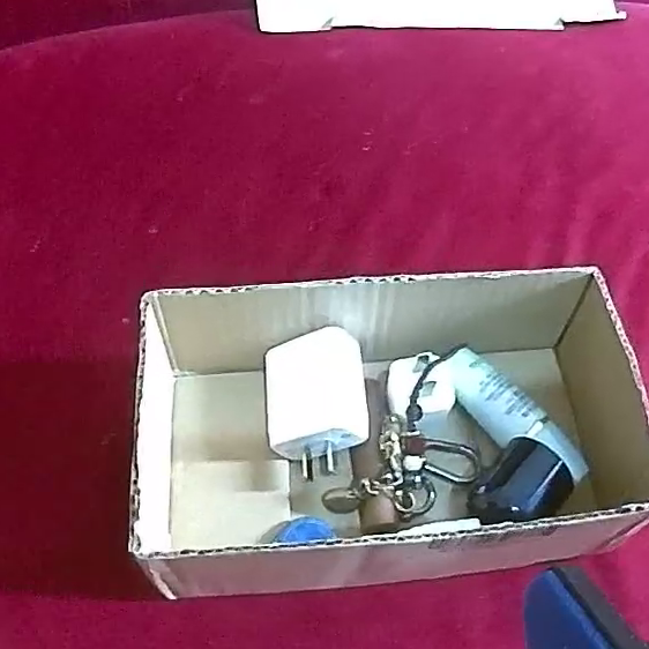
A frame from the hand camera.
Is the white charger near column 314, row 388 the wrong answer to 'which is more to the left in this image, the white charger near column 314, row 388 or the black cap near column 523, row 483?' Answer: no
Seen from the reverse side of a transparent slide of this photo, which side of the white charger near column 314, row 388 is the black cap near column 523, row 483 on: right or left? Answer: left
